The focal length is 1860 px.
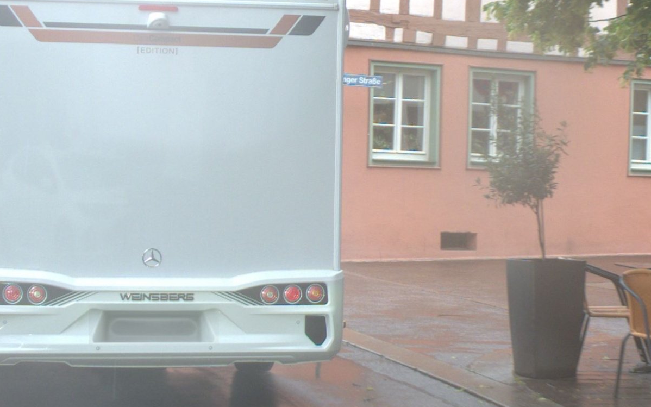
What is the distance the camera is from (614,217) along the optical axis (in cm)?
2522

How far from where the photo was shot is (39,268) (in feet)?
33.1

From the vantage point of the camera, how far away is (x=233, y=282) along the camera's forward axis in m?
10.4

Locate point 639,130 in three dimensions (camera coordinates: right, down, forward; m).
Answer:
(4.28, -0.99, 25.41)

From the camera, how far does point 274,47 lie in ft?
34.0

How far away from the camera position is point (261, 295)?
10.3m

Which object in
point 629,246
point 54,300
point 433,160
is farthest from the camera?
point 629,246

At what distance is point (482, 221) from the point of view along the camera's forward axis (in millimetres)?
24048

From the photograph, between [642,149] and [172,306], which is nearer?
[172,306]

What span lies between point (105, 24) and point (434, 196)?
1380cm

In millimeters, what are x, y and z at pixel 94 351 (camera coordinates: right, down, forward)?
(-1256, 799, 10113)

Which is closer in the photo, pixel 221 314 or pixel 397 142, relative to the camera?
pixel 221 314

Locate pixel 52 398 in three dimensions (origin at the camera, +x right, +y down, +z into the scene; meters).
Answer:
(-1.49, 1.06, 10.16)

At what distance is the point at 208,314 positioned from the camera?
10289 mm

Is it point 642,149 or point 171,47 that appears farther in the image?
point 642,149

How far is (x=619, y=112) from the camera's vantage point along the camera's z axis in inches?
993

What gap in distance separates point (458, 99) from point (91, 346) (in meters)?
14.2

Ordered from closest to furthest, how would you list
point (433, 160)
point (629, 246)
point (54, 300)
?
point (54, 300), point (433, 160), point (629, 246)

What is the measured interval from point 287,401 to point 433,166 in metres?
13.2

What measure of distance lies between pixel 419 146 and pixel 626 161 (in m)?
3.19

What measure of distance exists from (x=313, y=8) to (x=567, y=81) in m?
14.7

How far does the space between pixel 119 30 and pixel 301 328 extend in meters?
1.93

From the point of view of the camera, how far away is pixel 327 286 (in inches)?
411
